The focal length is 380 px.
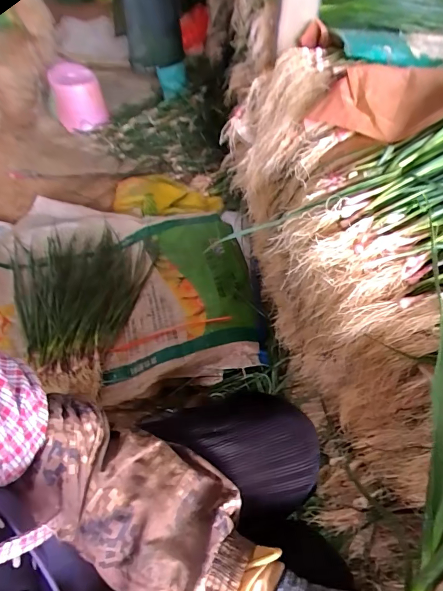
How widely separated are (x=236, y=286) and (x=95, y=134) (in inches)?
40.66

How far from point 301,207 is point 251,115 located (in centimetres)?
35.1

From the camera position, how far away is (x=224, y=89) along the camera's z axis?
116.0cm

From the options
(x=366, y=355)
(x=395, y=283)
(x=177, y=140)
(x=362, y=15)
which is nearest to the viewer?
(x=395, y=283)

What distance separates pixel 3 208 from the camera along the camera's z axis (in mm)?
1248

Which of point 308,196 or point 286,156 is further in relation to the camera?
point 286,156

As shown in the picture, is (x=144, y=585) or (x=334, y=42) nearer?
(x=144, y=585)

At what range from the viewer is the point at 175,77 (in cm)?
167.3

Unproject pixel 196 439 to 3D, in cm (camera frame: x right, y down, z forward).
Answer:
(-2.5, 14.6, 38.1)

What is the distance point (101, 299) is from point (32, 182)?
66.1 centimetres

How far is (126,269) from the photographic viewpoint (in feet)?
3.620

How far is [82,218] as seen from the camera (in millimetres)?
1200

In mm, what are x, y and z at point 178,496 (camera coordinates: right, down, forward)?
(-37, 174, 325)

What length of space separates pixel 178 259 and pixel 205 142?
2.255 feet

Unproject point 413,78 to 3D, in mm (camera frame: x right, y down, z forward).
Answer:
(320, -361, 624)

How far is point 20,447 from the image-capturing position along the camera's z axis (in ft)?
0.909

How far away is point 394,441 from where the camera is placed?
55.2cm

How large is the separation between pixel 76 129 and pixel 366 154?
1394 mm

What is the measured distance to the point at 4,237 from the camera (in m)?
1.100

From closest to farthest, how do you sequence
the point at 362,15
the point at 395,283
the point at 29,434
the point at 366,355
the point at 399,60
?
the point at 29,434 < the point at 395,283 < the point at 366,355 < the point at 399,60 < the point at 362,15

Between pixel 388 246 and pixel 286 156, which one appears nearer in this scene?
pixel 388 246

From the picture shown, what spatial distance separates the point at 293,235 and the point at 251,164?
1.008 ft

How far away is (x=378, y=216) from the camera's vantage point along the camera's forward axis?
1.736 feet
